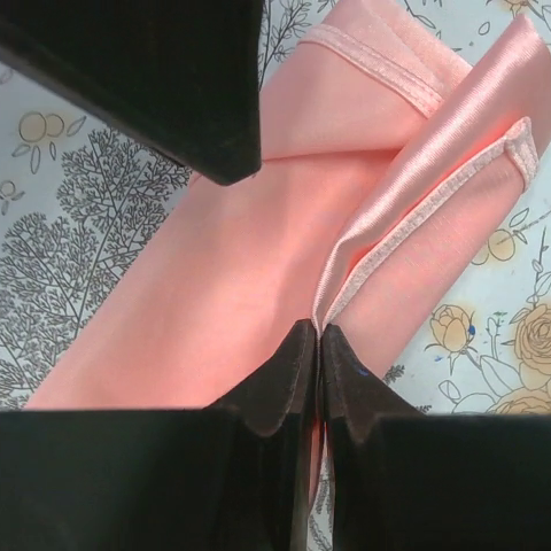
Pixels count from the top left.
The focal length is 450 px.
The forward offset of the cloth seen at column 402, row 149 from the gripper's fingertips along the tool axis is 4.9cm.
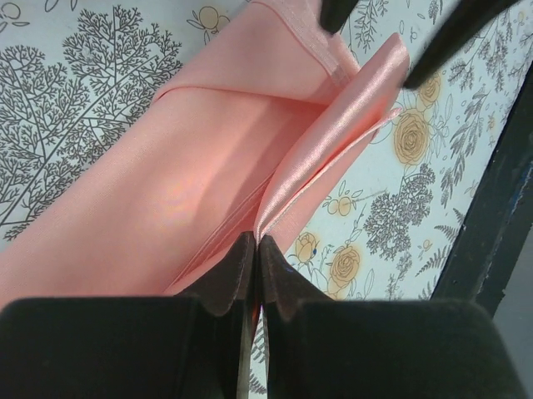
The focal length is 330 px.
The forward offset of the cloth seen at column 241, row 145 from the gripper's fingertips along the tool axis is 4.6cm.
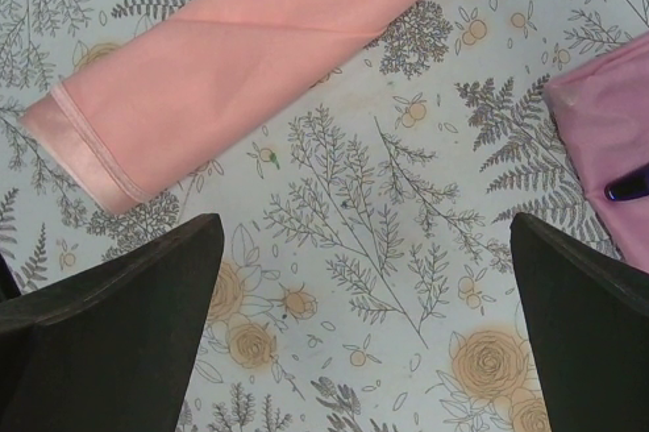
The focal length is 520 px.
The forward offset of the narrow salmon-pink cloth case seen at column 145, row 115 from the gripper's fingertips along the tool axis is 12.3cm.
